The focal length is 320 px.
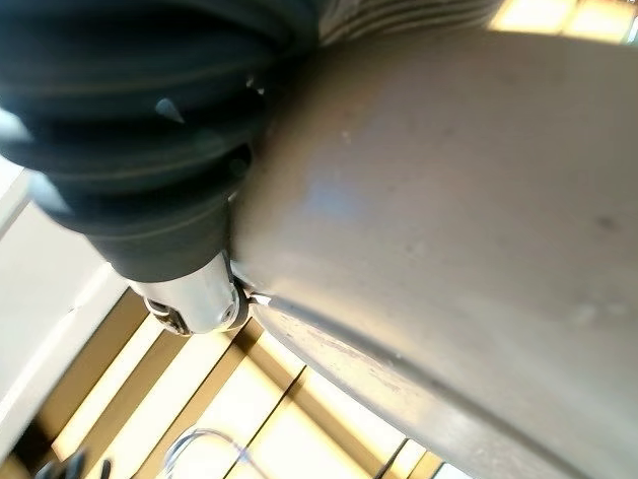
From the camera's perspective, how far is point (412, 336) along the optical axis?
3.07 inches

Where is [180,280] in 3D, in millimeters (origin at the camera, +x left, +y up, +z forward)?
(39, -12, 89)

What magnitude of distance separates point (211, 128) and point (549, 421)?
0.089 meters

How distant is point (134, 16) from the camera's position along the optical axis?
4.9 centimetres

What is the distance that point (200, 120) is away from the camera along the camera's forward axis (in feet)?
0.209

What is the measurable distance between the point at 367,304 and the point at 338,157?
40 millimetres

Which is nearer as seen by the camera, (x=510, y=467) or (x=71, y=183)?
(x=71, y=183)

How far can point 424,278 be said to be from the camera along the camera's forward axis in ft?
0.275

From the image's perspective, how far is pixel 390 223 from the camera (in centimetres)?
8.8

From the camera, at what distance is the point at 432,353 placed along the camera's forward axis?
0.246ft

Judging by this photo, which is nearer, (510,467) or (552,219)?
(552,219)

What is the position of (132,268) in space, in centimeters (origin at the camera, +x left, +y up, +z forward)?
(4.9, -0.8, 8.2)

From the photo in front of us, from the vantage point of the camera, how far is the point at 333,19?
6.8cm

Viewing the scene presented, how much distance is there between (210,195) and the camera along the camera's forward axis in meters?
0.073

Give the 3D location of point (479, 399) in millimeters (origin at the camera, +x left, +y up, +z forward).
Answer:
(-35, -35, 71)

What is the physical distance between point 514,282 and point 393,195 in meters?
0.036

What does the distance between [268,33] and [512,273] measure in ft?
0.216

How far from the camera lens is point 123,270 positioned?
8.3cm

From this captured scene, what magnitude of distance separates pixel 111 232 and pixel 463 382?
0.085m

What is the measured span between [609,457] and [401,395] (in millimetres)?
47
